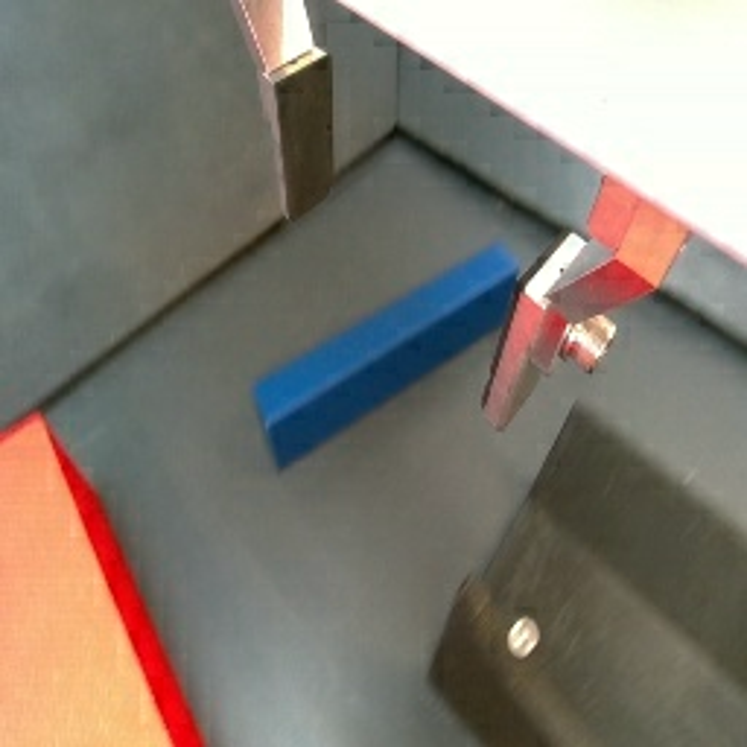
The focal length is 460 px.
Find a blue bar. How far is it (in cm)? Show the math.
Pixel: (380, 366)
Opposite edges: (264, 429), (514, 263)
Size in pixels = sqrt((514 - 264)^2 + (429 - 263)^2) = 300 px
Actual size ≈ 15.0 cm
Distance from the camera = focal length * actual size / size in pixels = 460 * 15.0 / 300 = 23.0 cm
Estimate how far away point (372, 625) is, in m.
0.192
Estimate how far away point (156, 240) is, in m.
0.267
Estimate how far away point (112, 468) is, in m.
0.227
